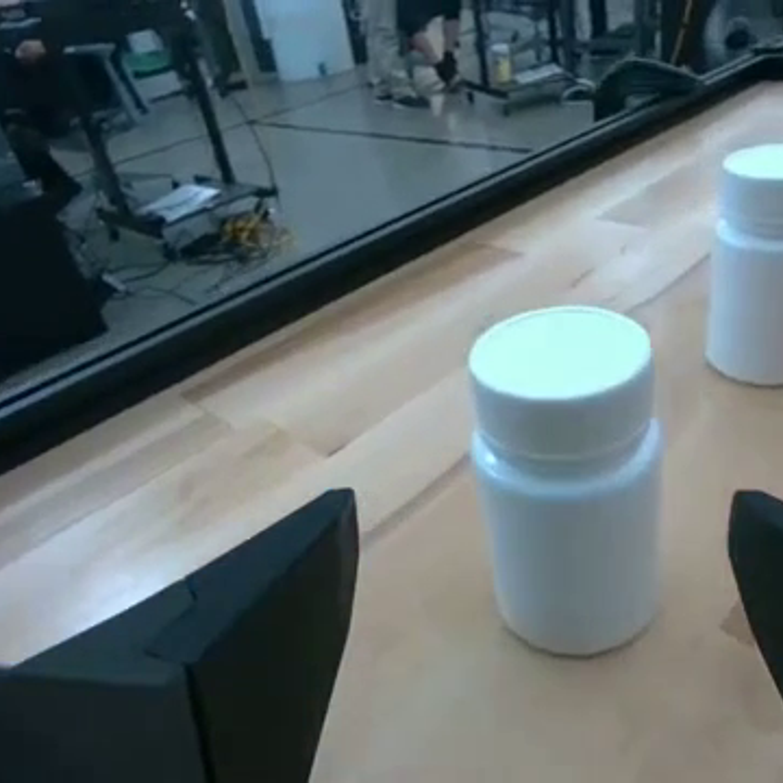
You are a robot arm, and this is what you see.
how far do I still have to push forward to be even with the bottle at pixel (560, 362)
1.2 in
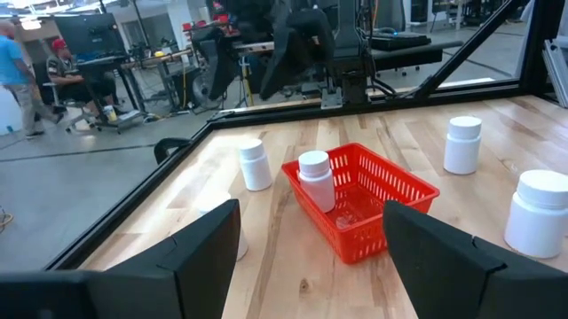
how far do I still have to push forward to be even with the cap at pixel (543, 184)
4.6 in
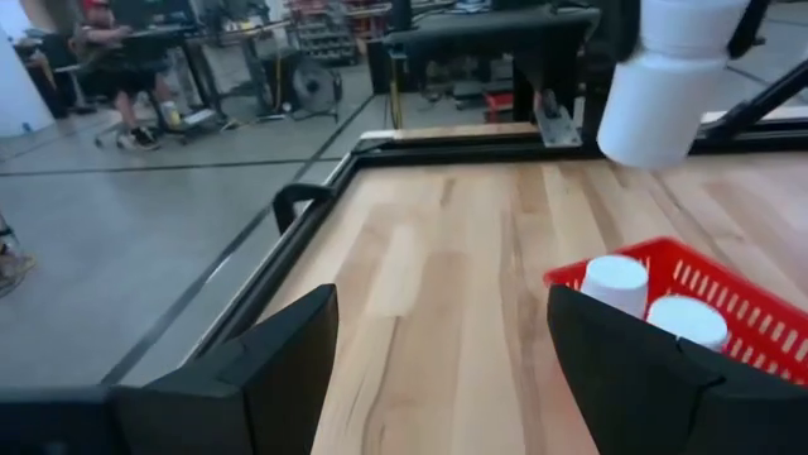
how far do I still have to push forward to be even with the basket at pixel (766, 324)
4.6 in
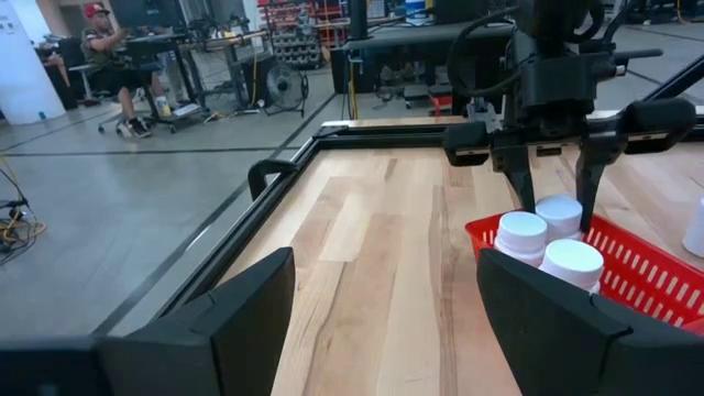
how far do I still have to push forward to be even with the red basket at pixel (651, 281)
5.2 in
